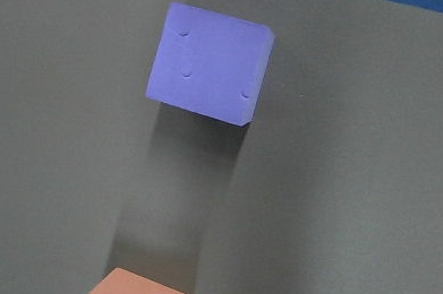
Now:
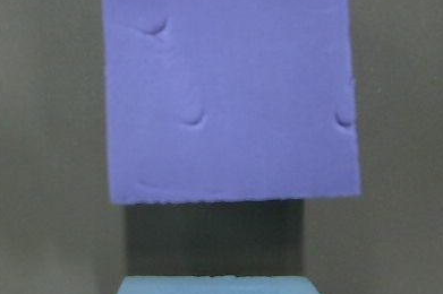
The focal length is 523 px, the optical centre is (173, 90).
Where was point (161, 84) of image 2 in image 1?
[178, 56]
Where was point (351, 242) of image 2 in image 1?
[262, 166]
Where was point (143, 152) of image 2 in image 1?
[163, 80]
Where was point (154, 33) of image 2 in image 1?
[182, 35]
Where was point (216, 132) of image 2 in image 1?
[193, 82]
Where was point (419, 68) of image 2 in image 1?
[327, 91]
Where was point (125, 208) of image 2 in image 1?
[159, 111]
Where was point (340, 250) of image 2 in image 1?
[255, 167]
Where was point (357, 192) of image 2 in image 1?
[240, 124]
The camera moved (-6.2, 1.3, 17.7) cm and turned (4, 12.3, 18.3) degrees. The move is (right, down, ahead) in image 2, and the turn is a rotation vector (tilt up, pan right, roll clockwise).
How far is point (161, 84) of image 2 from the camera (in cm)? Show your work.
Same point in image 1: (178, 56)
Lens distortion: small
Without the rotation = (178, 56) rotated by (-4, -12.3, -18.3) degrees = (61, 110)
Parallax in x = 61 - 161 = -100 px
Pixels from centre = 61 - 173 = -112 px
Depth = (focal length · move right - pixels from centre · move ahead) / parallax = (523 · (-6.2) - (-112) · 17.7) / (-100) = (-3242.6 - (-1982.4)) / (-100) = -1260.2 / (-100) = 12.6 cm
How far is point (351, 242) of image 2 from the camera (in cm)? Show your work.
Same point in image 1: (262, 166)
Lens distortion: small
Without the rotation = (262, 166) rotated by (-4, -12.3, -18.3) degrees = (176, 188)
Parallax in x = 176 - 351 = -175 px
Pixels from centre = 176 - 173 = 3 px
Depth = (focal length · move right - pixels from centre · move ahead) / parallax = (523 · (-6.2) - 3 · 17.7) / (-175) = (-3242.6 - 53.1) / (-175) = -3295.7 / (-175) = 18.8 cm
